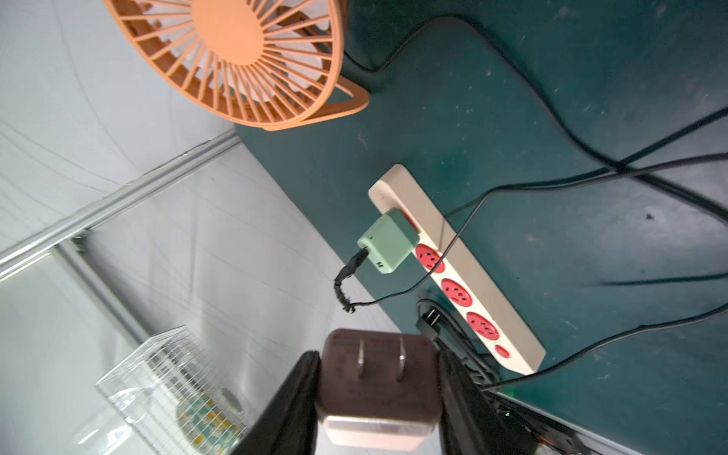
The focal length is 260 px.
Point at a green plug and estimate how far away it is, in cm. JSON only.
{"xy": [390, 239], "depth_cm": 23.7}
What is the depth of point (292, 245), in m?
0.66
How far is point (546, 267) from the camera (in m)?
0.21
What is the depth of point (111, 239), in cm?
54.9
